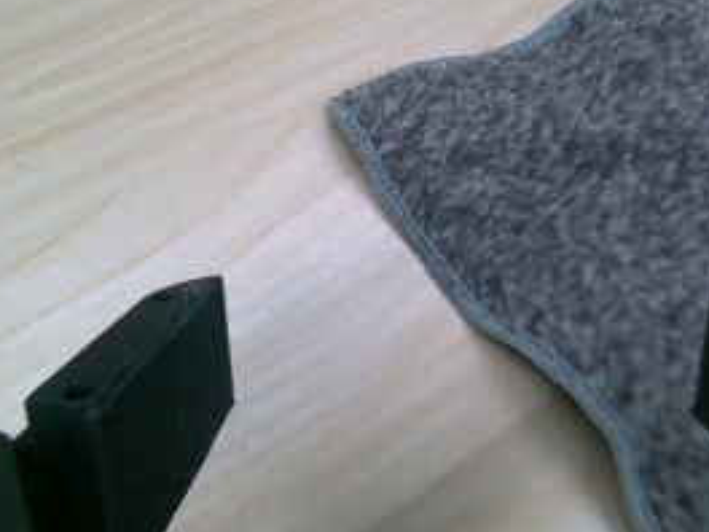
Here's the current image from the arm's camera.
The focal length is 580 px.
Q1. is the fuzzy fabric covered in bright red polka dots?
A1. no, it's a mottled grey

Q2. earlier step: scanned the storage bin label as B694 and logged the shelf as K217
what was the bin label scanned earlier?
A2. B694

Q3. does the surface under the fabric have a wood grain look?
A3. yes, it does

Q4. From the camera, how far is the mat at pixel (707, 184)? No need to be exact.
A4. 16 centimeters.

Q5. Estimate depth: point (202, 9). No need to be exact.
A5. 20 centimeters.

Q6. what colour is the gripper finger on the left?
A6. black

